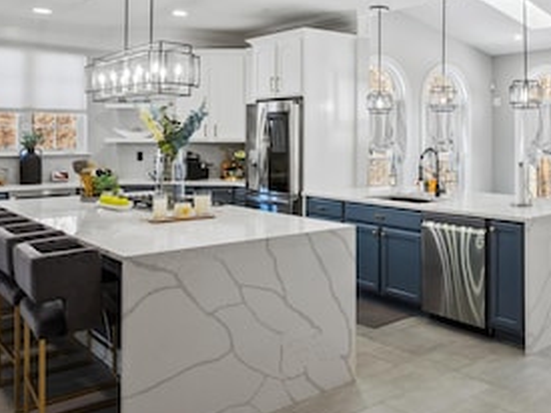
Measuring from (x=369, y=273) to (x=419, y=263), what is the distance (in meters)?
0.66

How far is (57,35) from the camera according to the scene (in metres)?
7.35

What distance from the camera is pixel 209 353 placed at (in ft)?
10.4

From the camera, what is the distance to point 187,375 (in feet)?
10.3

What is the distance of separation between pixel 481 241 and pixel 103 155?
5009 mm

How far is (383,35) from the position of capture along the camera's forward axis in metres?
7.63

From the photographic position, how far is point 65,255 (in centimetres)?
298

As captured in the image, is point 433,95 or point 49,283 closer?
point 49,283

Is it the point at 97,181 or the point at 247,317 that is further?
the point at 97,181

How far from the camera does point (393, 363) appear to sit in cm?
392

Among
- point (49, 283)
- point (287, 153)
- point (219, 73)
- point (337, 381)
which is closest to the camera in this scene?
point (49, 283)

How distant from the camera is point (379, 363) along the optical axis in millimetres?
3933

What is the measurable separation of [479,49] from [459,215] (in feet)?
17.1

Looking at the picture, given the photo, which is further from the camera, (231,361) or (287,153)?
(287,153)

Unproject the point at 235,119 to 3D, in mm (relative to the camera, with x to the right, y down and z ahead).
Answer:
(-431, -1039, 7433)

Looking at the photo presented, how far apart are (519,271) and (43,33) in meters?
5.80

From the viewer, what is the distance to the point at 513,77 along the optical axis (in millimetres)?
8483

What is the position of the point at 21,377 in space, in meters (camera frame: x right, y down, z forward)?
(-1.38, 0.94, 4.03)

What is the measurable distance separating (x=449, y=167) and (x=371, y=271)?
3831 mm

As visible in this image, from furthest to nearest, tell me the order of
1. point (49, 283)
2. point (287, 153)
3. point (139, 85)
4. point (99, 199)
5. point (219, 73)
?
1. point (219, 73)
2. point (287, 153)
3. point (99, 199)
4. point (139, 85)
5. point (49, 283)

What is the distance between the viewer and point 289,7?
19.8 feet

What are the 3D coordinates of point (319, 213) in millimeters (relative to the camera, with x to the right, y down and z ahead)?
(442, 56, 5945)

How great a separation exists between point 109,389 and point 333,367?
1225 mm
